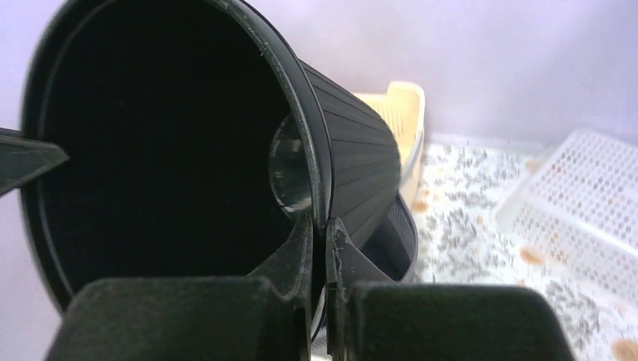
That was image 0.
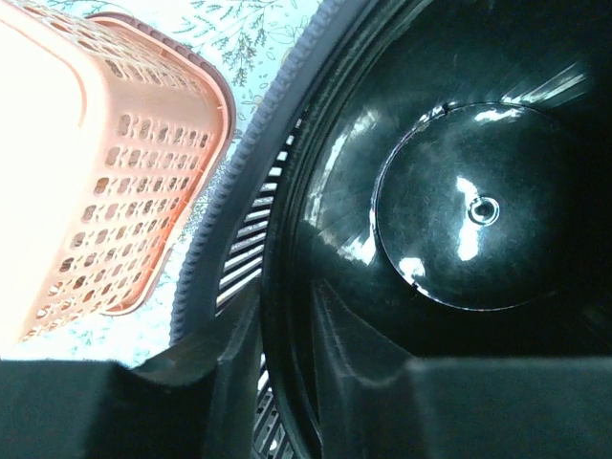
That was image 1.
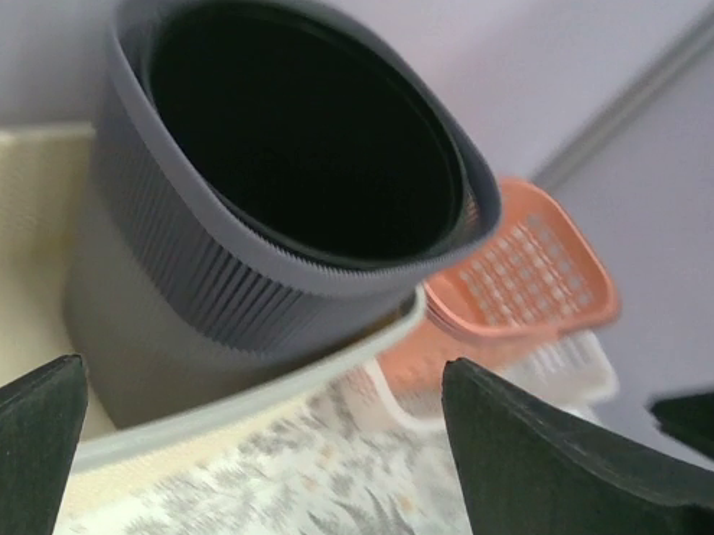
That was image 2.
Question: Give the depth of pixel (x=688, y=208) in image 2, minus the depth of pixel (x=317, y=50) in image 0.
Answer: 12.1 cm

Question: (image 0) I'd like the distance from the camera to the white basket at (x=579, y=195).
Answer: 62.8 cm

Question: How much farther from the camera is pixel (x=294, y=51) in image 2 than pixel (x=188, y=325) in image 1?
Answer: 33.5 cm

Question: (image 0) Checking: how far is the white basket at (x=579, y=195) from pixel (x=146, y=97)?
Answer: 74.8 cm

